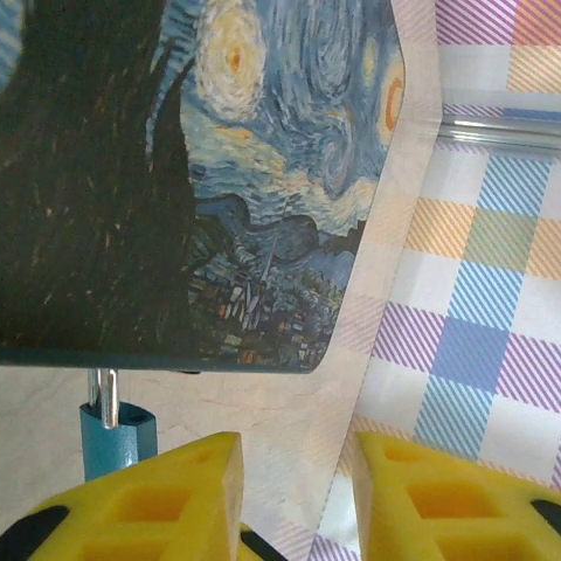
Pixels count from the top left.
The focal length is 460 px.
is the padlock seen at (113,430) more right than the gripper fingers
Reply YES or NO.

NO.

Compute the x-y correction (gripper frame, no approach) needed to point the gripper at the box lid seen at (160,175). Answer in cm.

It's 2.3 cm left and 5.5 cm up.

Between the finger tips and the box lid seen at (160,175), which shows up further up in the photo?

In the photo, the box lid seen at (160,175) appears further up.

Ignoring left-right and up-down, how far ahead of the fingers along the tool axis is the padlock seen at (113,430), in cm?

About 1.9 cm along the axis.

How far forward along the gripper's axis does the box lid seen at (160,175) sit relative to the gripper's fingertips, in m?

Estimated 0.008 m.

